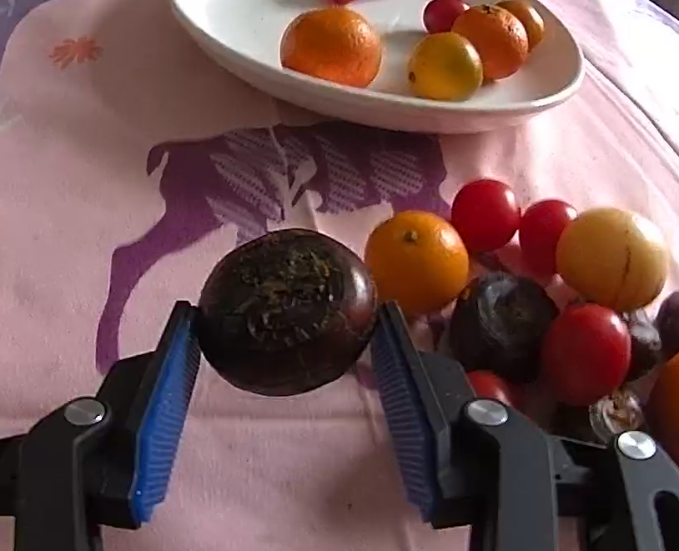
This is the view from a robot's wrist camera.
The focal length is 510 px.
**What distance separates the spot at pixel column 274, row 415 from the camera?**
~15.5 centimeters

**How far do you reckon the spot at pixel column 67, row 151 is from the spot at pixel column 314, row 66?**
~11.8 centimeters

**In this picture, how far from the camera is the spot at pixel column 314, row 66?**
~20.5 centimeters

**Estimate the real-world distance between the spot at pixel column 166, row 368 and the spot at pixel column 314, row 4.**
~28.7 centimeters

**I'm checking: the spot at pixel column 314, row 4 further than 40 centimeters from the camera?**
no

